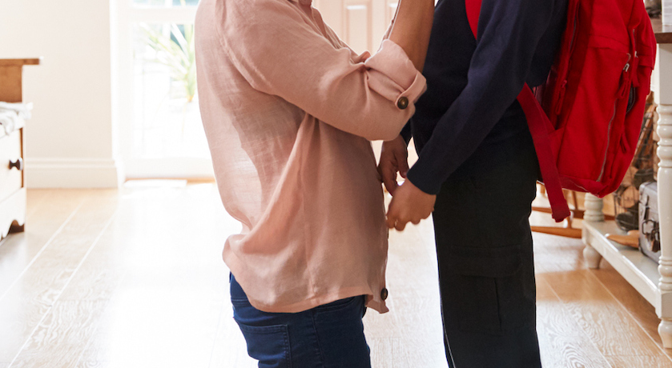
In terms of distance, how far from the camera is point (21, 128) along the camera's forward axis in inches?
180

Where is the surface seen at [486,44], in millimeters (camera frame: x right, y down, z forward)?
(213, -198, 1646)

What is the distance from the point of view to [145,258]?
4.10 meters

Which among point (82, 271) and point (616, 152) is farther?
point (82, 271)

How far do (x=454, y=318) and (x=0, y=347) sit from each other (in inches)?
63.9

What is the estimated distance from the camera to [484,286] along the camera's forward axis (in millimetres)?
1763

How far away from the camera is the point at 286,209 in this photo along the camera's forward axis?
5.51 ft

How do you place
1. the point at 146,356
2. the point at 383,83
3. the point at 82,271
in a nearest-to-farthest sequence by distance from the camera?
the point at 383,83 < the point at 146,356 < the point at 82,271

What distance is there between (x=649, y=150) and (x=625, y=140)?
2368 mm

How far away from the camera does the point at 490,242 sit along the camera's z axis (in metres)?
1.75

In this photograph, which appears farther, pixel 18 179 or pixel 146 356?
pixel 18 179

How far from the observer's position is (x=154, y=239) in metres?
4.42

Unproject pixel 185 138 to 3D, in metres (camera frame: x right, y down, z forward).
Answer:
(-0.80, -0.25, 6.22)

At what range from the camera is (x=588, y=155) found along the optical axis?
173 centimetres

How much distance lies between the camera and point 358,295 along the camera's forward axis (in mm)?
1721

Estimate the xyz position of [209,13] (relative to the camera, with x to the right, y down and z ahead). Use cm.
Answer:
(-18, -25, 166)

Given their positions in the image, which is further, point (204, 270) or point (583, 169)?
point (204, 270)

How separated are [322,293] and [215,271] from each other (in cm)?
223

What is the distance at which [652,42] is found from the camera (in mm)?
1787

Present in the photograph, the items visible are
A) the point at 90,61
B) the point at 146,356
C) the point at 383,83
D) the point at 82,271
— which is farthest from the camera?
the point at 90,61

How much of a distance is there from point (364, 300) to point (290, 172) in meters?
0.26

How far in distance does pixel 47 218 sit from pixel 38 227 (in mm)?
225

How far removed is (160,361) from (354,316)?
4.17 ft
